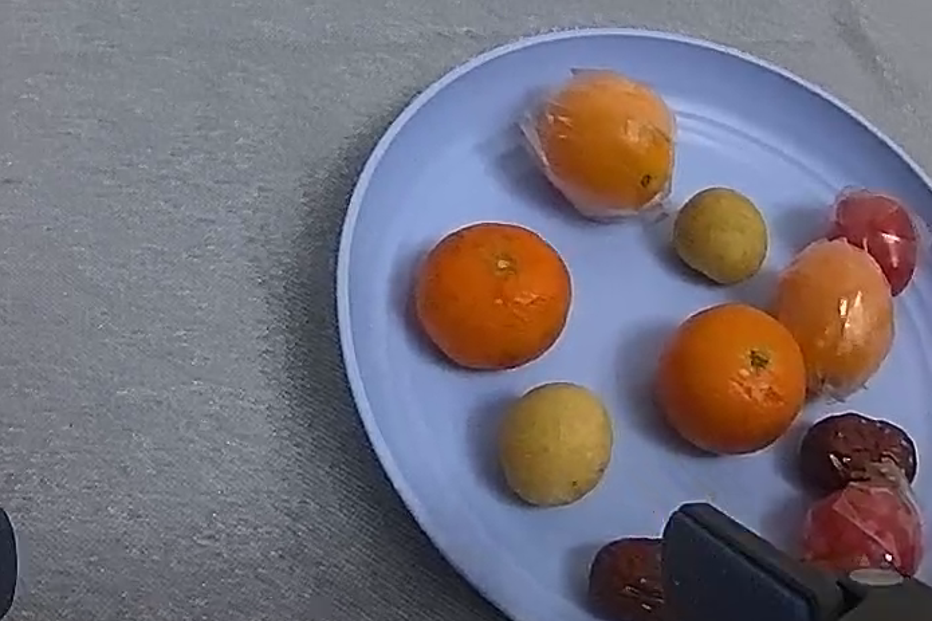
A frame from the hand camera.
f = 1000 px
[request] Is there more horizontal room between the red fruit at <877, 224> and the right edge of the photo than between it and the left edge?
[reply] no
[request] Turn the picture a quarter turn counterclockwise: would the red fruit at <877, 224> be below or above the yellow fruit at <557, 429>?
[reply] above
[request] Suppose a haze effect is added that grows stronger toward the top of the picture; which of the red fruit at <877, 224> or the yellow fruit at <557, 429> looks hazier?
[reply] the red fruit
